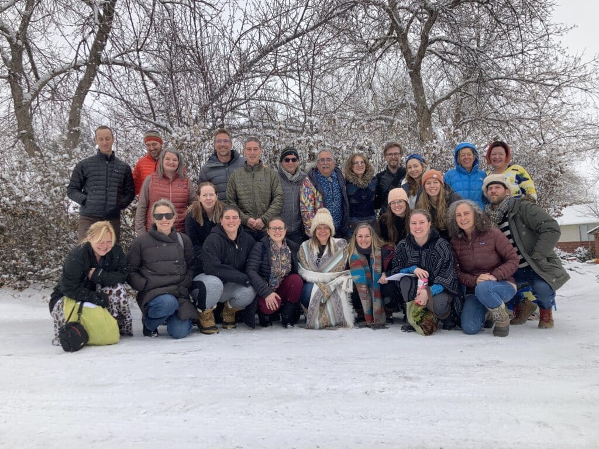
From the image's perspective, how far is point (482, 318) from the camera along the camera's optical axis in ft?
13.1

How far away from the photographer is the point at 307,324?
4426 millimetres

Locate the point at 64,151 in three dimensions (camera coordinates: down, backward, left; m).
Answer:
(-1.09, -6.34, 3.49)

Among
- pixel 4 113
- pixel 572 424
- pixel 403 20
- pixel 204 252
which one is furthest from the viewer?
pixel 403 20

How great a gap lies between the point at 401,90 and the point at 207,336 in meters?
10.1

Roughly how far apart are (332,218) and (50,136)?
266 inches

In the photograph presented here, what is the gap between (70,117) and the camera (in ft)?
26.8

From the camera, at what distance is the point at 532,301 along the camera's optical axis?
4.38m

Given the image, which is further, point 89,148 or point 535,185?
point 89,148

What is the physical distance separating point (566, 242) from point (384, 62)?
2640 cm

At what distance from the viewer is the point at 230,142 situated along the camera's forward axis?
203 inches

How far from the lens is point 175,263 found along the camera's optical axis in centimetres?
411

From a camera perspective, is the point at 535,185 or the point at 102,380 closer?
the point at 102,380

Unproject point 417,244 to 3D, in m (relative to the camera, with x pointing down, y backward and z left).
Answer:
(0.20, -4.27, -1.19)

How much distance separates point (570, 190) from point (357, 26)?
14.9 meters

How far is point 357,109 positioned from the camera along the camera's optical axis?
37.6ft

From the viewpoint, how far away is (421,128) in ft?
29.1

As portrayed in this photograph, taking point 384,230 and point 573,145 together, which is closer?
point 384,230

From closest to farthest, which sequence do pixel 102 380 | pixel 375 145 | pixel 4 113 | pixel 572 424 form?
pixel 572 424 < pixel 102 380 < pixel 375 145 < pixel 4 113

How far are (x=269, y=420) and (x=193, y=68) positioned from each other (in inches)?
211

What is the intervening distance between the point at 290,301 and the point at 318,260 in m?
0.53

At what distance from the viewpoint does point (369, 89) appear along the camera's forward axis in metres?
11.1

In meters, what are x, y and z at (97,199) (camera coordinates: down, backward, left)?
(-0.28, -4.87, 2.30)
